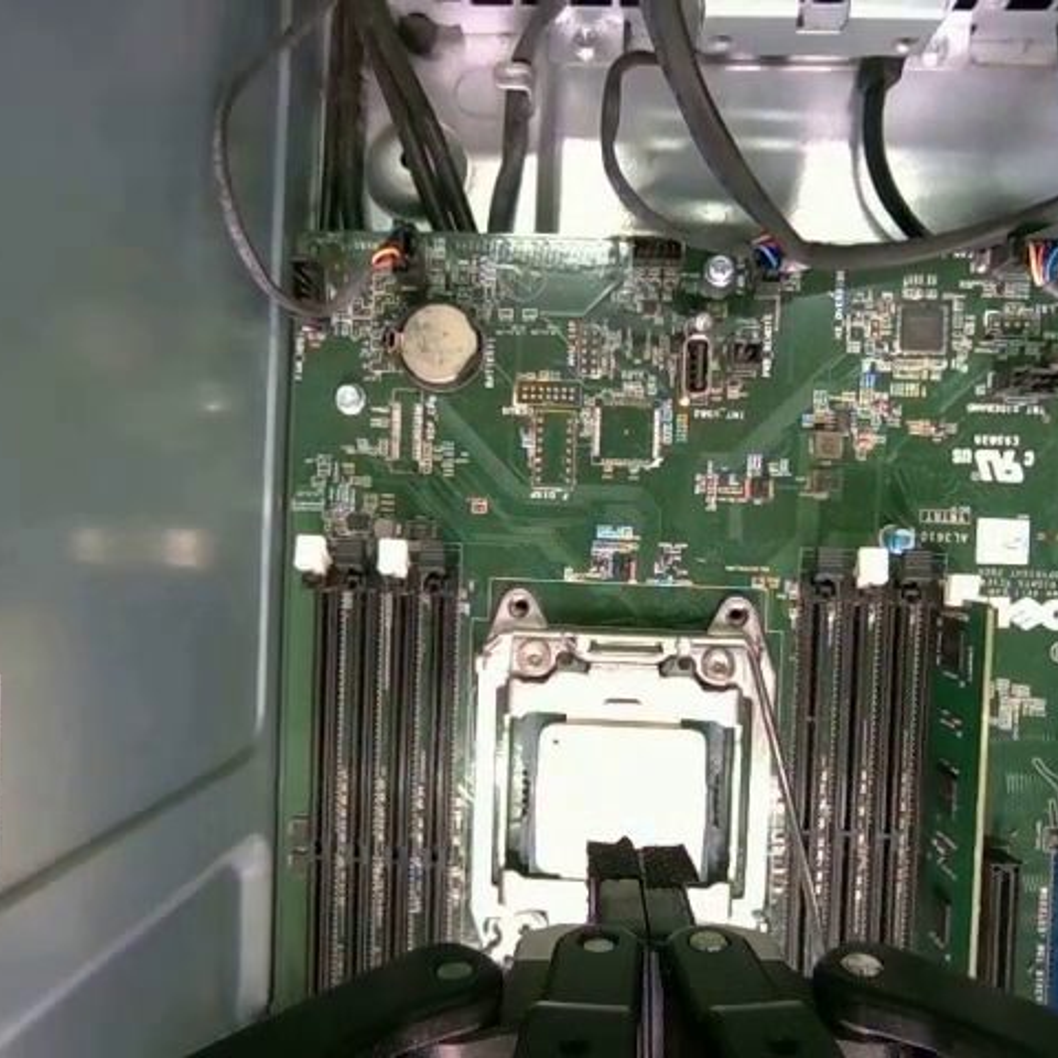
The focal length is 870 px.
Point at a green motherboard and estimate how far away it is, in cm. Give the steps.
Pixel: (933, 472)
Opposite edges: (781, 940), (790, 272)
Size in pixels = √((790 − 781)² + (940 − 272)²) = 668 px
Physical size ≈ 17.1 cm
Distance = focal length × physical size ÷ size in pixels = 870 × 17.1 ÷ 668 = 22.3 cm
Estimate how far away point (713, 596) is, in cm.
22.4
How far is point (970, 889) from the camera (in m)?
0.190
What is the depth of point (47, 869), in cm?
14.1
